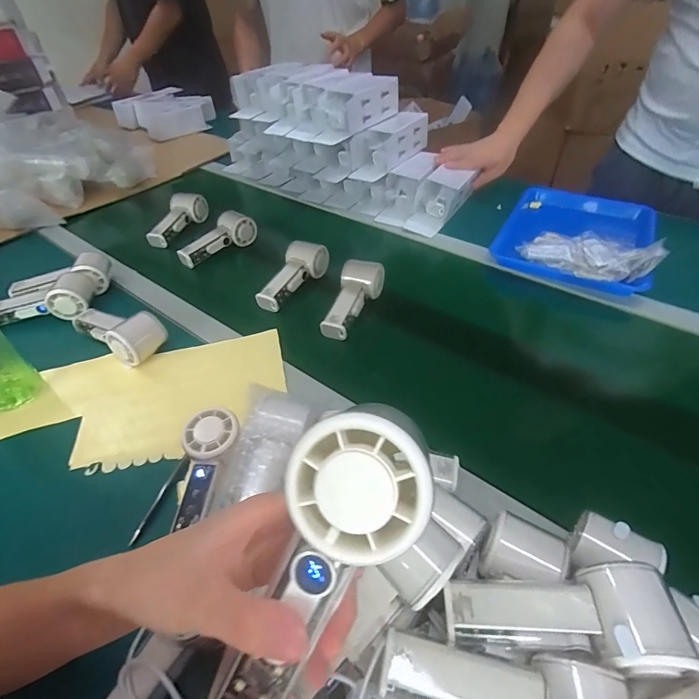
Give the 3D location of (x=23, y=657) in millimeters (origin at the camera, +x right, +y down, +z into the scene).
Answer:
(-208, 197, 253)

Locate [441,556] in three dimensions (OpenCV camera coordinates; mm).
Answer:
(65, 146, 281)

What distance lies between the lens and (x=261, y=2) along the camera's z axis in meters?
1.148

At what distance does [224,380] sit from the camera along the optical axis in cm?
53.4

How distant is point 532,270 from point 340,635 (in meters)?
0.643

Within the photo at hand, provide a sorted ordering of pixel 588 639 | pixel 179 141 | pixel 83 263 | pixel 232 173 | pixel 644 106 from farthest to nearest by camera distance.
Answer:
pixel 179 141 > pixel 232 173 > pixel 644 106 > pixel 83 263 > pixel 588 639

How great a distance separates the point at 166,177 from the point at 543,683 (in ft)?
3.942

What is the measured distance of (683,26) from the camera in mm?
721

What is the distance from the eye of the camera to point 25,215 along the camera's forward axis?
33.18 inches

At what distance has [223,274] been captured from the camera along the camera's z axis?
817 millimetres

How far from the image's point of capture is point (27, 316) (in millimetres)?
623

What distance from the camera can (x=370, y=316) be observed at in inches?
27.37

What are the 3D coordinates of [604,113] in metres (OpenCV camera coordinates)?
(1.333, -1.230, 2.073)

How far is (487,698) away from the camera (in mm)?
252

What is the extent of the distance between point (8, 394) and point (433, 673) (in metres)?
0.563

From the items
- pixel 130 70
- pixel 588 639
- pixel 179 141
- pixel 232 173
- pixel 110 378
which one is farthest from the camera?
pixel 130 70

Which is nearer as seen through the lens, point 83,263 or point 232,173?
point 83,263

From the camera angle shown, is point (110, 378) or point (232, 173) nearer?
point (110, 378)

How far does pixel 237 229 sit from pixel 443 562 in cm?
68.2

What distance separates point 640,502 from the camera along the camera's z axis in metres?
0.628

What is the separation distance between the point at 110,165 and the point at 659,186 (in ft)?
4.127

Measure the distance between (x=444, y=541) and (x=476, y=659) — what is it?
0.074m

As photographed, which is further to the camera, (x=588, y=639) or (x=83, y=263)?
(x=83, y=263)
